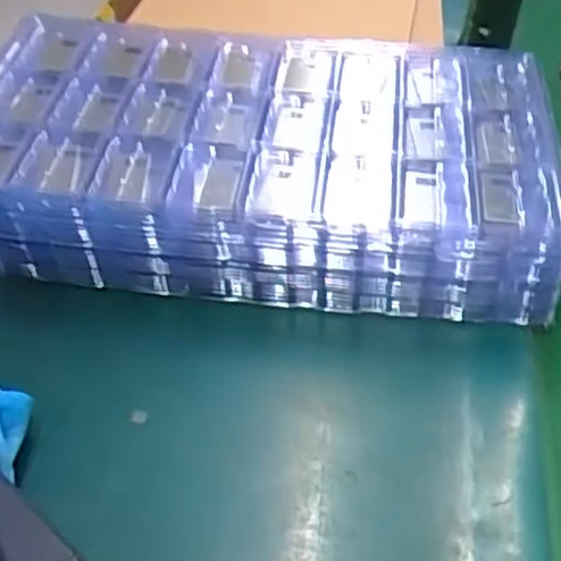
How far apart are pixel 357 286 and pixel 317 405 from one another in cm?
7.7

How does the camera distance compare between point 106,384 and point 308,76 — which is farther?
point 308,76

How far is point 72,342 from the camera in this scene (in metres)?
0.47

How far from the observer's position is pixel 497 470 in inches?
15.79

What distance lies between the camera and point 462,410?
0.43 metres

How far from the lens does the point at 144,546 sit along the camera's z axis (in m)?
0.38

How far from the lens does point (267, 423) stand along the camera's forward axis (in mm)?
428

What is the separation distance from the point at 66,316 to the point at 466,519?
0.27 m

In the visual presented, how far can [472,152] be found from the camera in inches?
18.88

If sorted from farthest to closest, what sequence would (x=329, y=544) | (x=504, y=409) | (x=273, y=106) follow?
(x=273, y=106)
(x=504, y=409)
(x=329, y=544)

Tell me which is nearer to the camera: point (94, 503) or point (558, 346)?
point (94, 503)

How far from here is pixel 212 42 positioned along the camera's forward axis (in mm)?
579

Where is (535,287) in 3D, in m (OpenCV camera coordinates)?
(0.151, 0.004, 0.448)

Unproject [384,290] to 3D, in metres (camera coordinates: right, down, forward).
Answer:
(0.063, 0.006, 0.461)

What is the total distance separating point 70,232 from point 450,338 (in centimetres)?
24.1

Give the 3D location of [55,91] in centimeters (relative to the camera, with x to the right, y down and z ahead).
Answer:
(-15.8, -13.3, 54.0)

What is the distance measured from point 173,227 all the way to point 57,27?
242 millimetres

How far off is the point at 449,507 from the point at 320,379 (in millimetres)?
108

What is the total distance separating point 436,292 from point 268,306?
4.18 inches

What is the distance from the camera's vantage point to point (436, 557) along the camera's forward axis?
1.218ft

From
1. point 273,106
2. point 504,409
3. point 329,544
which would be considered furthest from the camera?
point 273,106

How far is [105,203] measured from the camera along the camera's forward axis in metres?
0.45

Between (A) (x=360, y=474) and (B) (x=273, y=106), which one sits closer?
(A) (x=360, y=474)
